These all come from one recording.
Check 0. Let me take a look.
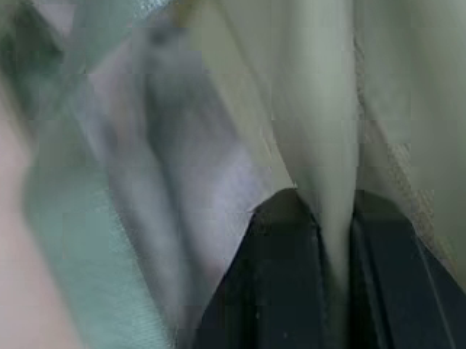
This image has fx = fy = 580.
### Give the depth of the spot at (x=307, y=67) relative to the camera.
About 0.078 m from the camera.

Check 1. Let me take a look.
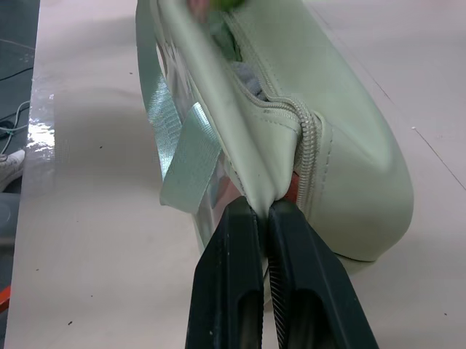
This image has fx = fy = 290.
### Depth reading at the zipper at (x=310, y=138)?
Close to 0.096 m.

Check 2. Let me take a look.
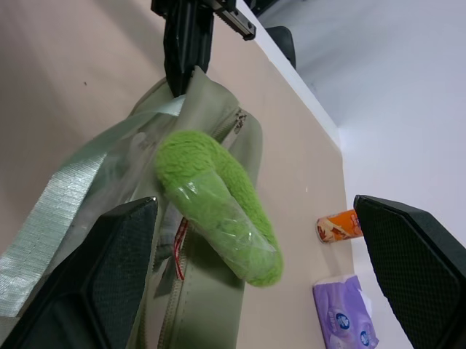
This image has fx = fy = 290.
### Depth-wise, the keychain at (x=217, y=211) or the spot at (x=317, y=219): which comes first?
It's the keychain at (x=217, y=211).

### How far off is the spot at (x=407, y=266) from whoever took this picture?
Somewhere near 0.074 m.

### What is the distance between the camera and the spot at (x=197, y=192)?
Maybe 0.108 m.

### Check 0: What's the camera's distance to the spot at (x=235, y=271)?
0.073 m, roughly.

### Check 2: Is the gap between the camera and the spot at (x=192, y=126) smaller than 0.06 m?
no

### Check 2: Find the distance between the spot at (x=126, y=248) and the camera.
Estimated at 0.074 m.

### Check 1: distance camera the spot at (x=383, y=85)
0.317 m, roughly.

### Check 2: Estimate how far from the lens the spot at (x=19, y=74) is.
About 0.245 m from the camera.

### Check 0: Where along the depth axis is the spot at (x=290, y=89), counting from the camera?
Its depth is about 0.079 m.

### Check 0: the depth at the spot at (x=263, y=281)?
The depth is 0.068 m.

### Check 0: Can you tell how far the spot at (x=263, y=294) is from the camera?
I'd estimate 0.067 m.

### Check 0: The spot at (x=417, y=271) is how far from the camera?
Depth: 0.069 m.

